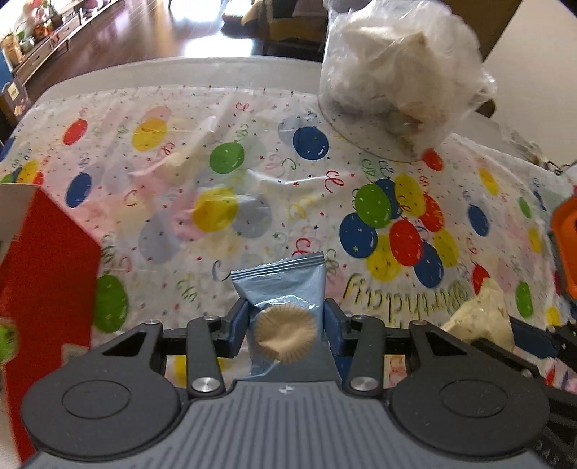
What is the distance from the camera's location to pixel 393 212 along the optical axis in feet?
0.91

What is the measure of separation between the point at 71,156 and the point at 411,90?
0.39m

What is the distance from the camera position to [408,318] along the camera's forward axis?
0.23m

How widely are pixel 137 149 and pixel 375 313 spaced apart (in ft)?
1.00

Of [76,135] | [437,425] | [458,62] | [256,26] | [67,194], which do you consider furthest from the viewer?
[256,26]

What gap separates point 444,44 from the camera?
0.551 ft

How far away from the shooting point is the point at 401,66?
19.0 cm

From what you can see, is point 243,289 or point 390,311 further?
point 390,311

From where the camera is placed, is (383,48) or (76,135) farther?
(76,135)

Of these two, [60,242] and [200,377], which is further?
[60,242]

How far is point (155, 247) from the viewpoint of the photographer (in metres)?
0.22

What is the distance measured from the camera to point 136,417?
0.04 m

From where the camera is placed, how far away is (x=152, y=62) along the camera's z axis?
1.093ft

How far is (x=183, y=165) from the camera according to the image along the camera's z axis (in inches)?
10.23

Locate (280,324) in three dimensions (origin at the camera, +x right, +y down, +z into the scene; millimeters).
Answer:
(-3, 44, 138)

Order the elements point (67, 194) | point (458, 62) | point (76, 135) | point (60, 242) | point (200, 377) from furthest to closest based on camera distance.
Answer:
point (76, 135) > point (67, 194) > point (458, 62) > point (60, 242) > point (200, 377)

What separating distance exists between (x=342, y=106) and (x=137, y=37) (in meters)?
2.62

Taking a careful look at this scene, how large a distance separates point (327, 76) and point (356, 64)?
0.182 feet

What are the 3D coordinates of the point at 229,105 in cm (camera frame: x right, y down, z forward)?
(-7.1, -17.1, 30.5)

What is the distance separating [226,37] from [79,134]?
211.9cm

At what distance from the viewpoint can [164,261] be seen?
0.22 m

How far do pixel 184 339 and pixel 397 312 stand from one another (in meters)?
0.20

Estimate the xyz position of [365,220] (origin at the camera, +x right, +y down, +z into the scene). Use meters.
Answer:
(0.080, -0.021, 0.267)
